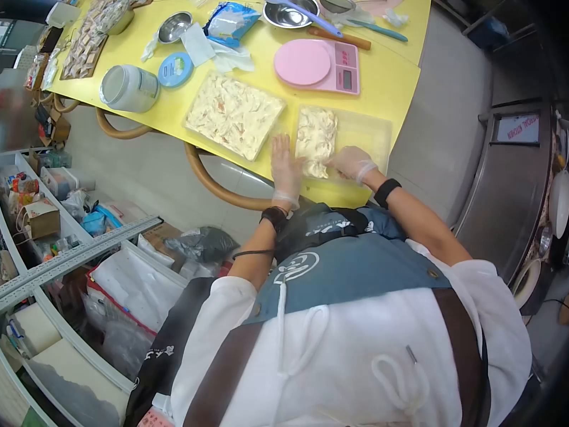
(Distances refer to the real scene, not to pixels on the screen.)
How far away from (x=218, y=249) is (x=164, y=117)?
0.900 meters

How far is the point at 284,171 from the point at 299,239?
0.508 ft

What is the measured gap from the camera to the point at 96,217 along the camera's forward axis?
1.018m

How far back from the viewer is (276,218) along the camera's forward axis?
0.443 metres

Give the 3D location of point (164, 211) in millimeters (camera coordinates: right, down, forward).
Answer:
(-917, -17, 1502)

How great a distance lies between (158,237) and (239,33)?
126.5 centimetres

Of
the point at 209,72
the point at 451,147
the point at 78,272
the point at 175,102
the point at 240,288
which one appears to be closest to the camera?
the point at 240,288

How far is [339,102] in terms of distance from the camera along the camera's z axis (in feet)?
1.591

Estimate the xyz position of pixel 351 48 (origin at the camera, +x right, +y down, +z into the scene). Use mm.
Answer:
(190, -430, 436)

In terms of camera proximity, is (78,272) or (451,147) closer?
(78,272)

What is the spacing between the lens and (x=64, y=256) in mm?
641

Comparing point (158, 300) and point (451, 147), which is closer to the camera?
point (158, 300)

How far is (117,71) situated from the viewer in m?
0.378

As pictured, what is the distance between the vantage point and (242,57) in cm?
47.5

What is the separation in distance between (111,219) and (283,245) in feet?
4.444

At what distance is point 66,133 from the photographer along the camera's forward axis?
141.6cm

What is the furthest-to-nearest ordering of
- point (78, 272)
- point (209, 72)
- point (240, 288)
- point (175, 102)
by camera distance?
point (78, 272) > point (175, 102) > point (209, 72) > point (240, 288)

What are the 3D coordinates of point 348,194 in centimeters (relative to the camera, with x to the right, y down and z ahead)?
(16.1, -4.7, 53.5)

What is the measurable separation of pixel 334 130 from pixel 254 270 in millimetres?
372

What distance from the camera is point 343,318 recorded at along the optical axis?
17.6 centimetres

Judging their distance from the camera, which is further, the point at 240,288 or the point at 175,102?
the point at 175,102

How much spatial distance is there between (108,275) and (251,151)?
90.8 cm

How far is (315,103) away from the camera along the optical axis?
1.616 feet
